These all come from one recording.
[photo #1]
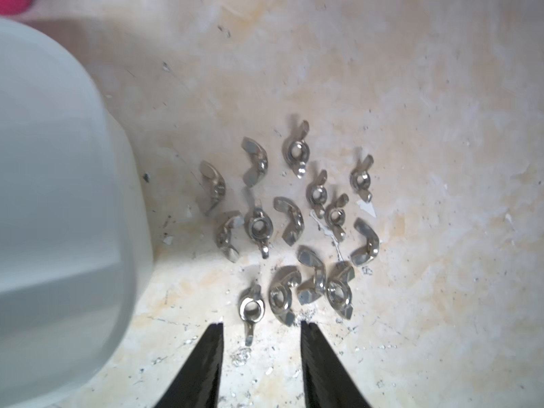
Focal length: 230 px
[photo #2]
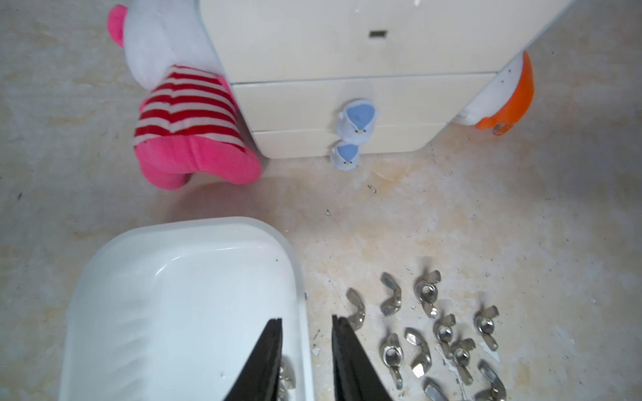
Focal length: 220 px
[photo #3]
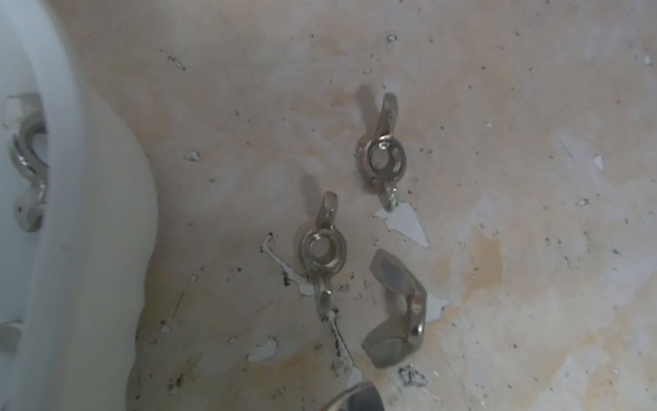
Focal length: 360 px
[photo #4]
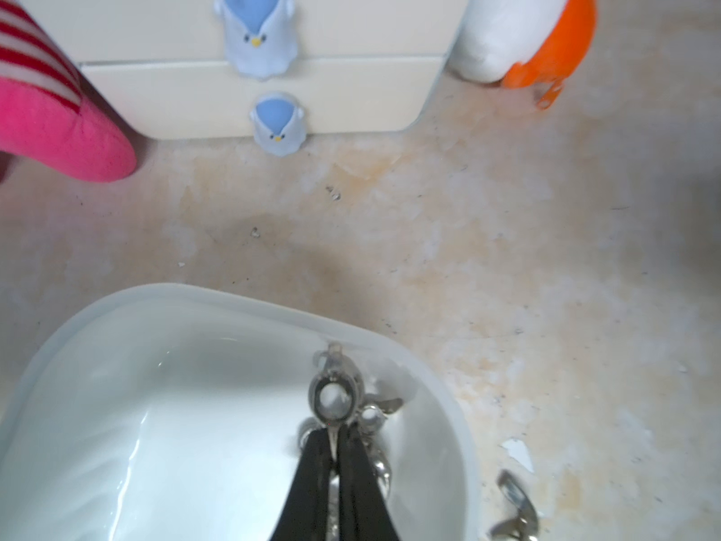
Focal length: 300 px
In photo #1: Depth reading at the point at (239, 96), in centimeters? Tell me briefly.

It's about 17.8 centimeters away.

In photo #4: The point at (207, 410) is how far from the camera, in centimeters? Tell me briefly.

Estimated at 15.7 centimeters.

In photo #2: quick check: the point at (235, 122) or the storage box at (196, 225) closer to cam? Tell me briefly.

That's the storage box at (196, 225).

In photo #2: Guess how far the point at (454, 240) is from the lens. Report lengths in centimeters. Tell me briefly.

22.8 centimeters, roughly.

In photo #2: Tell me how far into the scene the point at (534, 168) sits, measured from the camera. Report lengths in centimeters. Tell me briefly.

Its depth is about 24.4 centimeters.

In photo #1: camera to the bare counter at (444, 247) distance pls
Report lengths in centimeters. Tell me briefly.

It's roughly 20.1 centimeters from the lens.

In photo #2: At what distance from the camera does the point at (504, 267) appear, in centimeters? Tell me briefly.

It's roughly 22.2 centimeters from the lens.

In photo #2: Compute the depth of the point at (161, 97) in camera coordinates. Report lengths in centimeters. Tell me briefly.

17.6 centimeters.

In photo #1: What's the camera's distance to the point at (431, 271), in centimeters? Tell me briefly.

About 19.9 centimeters from the camera.

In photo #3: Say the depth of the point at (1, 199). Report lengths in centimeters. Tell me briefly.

I'd estimate 11.9 centimeters.

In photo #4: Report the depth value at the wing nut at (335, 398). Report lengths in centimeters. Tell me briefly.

I'd say 10.3 centimeters.

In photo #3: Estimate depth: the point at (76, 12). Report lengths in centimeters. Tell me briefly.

Somewhere near 12.9 centimeters.

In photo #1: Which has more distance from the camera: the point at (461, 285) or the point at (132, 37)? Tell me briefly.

The point at (461, 285) is further away.

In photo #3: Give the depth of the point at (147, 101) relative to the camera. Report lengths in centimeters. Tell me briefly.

The camera is 12.6 centimeters from the point at (147, 101).

